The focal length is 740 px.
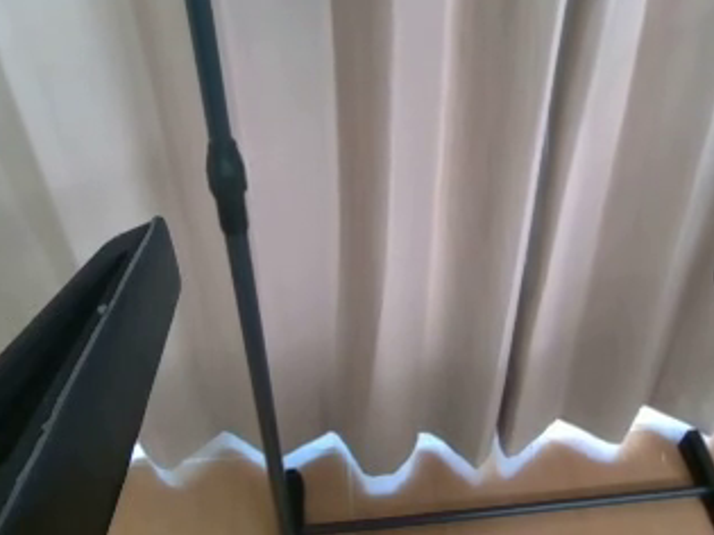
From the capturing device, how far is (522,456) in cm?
143.1

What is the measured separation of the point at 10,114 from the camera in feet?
2.899

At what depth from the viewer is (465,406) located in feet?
4.262

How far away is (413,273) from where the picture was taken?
43.75 inches

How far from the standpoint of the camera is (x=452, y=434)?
138.0 centimetres

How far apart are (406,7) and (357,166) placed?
0.230 m

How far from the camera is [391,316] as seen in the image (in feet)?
3.691

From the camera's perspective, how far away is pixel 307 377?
128.5 centimetres

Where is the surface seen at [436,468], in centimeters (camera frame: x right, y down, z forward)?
(15.2, 38.6, 143.0)

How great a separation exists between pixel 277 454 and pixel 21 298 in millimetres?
465

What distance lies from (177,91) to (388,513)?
848 mm

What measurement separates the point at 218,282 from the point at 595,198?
56.1cm

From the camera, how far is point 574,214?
39.25 inches

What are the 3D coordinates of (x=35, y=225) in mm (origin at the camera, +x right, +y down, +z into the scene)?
(-432, -56, 1026)

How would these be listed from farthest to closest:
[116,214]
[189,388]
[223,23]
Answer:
[189,388] → [116,214] → [223,23]

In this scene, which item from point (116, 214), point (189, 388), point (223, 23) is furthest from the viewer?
point (189, 388)

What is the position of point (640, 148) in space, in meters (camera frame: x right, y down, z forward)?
(0.378, -0.159, 0.980)

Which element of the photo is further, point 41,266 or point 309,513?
point 309,513

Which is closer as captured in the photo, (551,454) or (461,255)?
(461,255)

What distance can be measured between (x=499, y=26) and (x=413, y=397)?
697 mm

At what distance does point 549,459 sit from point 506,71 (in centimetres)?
84.8

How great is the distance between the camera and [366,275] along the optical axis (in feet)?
3.545

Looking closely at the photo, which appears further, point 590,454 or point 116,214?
point 590,454
